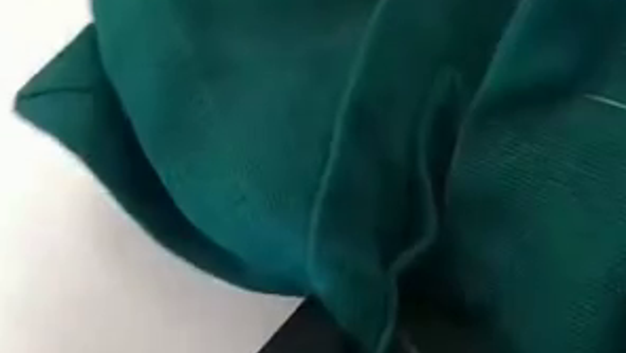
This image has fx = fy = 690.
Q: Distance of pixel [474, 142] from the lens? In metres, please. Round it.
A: I'd estimate 0.11 m.
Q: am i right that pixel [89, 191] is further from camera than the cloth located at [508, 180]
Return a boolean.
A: True
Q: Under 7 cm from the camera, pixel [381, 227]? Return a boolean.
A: False
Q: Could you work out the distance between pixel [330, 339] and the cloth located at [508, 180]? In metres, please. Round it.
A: I get 0.05 m.
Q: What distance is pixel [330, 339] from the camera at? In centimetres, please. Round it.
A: The depth is 9 cm.
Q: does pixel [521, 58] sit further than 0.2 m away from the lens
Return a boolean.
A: False
